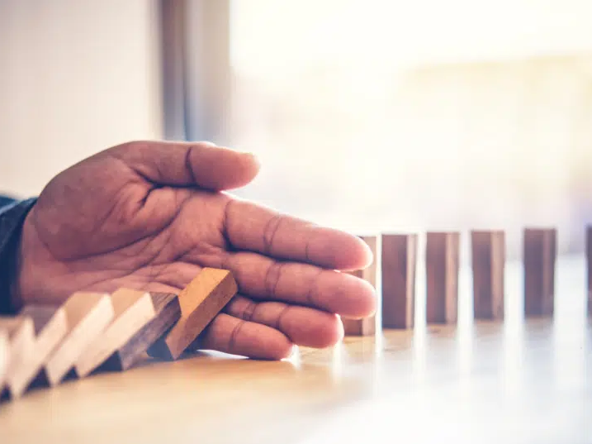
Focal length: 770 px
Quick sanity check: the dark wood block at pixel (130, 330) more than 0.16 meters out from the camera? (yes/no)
Yes
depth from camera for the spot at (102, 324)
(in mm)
319 millimeters or so.
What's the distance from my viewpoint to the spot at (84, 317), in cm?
The camera is 30.8 centimeters from the spot at (84, 317).
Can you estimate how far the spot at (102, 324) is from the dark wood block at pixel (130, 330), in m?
My estimate is 0.015 meters.
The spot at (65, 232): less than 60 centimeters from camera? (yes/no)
Yes
